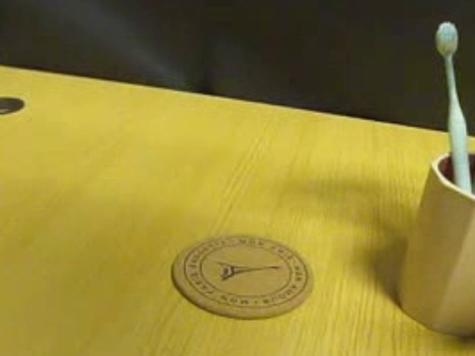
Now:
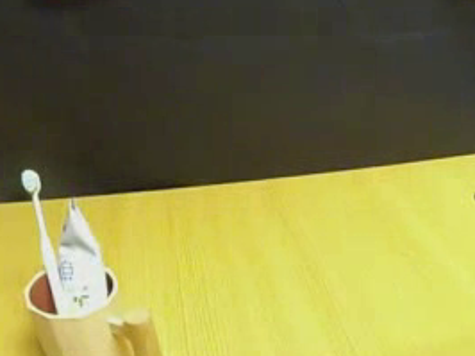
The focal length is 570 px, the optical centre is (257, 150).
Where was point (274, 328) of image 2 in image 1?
out of view
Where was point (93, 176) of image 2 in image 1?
[292, 84]
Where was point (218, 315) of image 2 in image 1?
hidden
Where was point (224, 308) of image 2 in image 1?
hidden
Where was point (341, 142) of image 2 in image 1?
out of view
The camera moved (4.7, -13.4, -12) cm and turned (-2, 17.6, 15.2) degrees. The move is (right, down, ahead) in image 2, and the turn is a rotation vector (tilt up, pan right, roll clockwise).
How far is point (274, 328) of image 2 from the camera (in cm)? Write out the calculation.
In image 1: out of view, so can't triangulate
Estimated depth ≈ 51.2 cm
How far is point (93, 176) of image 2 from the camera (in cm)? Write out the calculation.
In image 1: (292, 84)
Lens distortion: too large to triangulate
Estimated depth ≈ 73.0 cm
